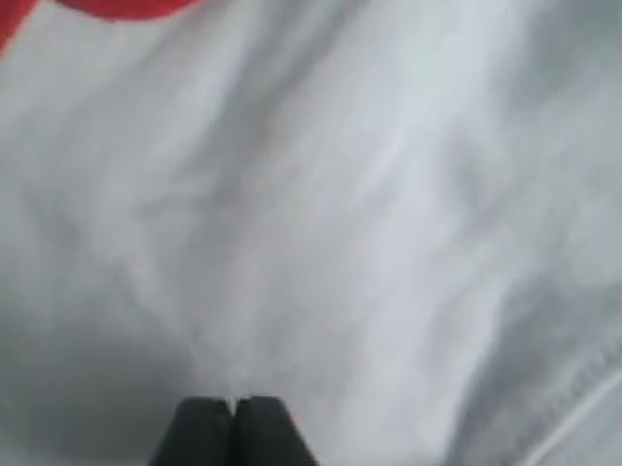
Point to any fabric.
(468, 85)
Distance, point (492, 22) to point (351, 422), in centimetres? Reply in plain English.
About 5.8 centimeters, straight-line.
